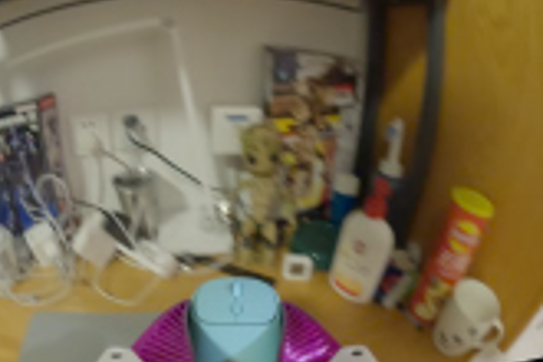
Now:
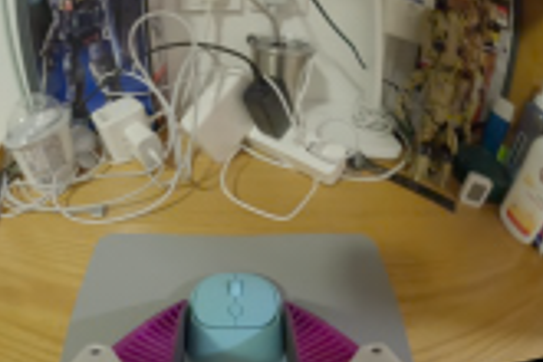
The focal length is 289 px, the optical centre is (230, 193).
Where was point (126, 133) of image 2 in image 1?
[45, 249]
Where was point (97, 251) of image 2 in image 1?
[31, 321]
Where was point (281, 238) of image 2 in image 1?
[125, 315]
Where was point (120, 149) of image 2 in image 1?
[43, 258]
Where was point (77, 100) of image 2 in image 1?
[16, 220]
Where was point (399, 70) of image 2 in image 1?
[243, 175]
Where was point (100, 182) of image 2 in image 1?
[33, 279]
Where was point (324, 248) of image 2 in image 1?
[149, 320]
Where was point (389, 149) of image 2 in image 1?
[222, 245]
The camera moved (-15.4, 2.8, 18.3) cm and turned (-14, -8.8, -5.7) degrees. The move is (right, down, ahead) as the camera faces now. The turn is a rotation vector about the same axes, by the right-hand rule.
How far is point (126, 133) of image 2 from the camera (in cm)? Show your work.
In image 1: (45, 249)
Lens distortion: too large to triangulate
Depth by eye ≈ 32.5 cm
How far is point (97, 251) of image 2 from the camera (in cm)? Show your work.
In image 1: (31, 321)
Lens distortion: too large to triangulate
Depth by eye ≈ 24.3 cm
